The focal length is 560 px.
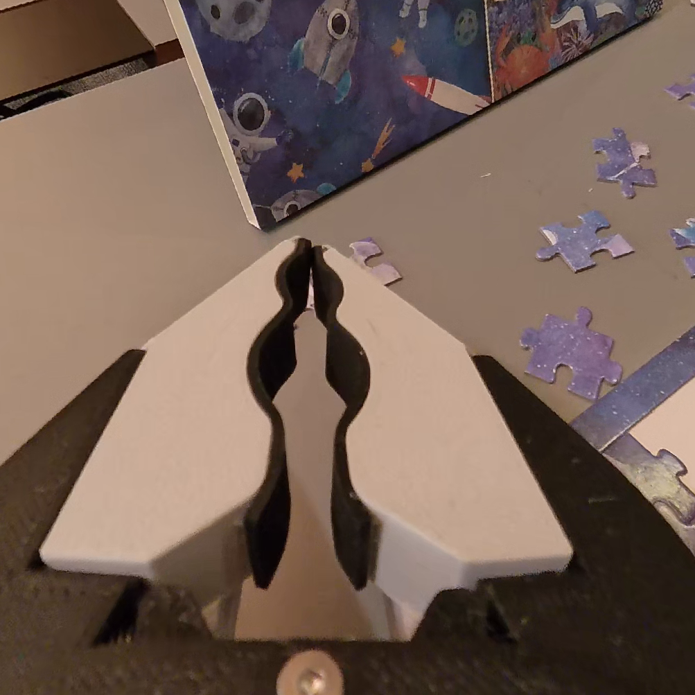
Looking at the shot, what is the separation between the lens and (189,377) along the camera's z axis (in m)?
0.09

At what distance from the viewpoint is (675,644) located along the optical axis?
0.202 ft

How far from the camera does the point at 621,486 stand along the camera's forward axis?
7.7 cm

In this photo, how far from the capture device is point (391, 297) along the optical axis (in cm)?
11.2

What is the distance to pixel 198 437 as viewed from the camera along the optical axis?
3.16 inches

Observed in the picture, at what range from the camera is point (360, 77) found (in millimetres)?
241

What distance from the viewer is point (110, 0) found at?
34.9 centimetres

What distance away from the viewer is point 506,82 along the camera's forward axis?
11.64 inches

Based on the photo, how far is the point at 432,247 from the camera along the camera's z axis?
250 millimetres
